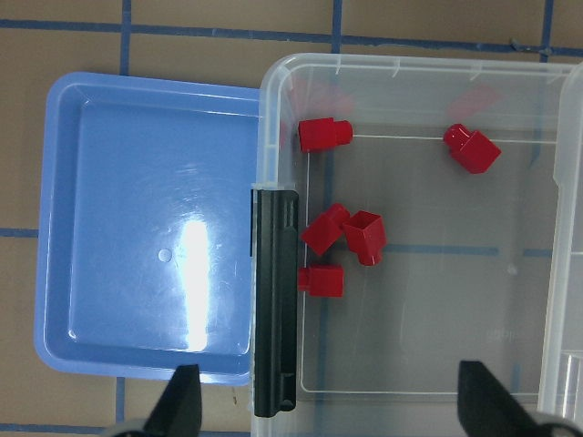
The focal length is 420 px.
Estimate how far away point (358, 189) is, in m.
0.491
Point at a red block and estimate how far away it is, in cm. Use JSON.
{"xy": [472, 149], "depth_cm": 45.9}
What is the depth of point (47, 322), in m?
0.475
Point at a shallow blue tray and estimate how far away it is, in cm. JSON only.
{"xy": [144, 266], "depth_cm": 49.5}
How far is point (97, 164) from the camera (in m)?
0.486
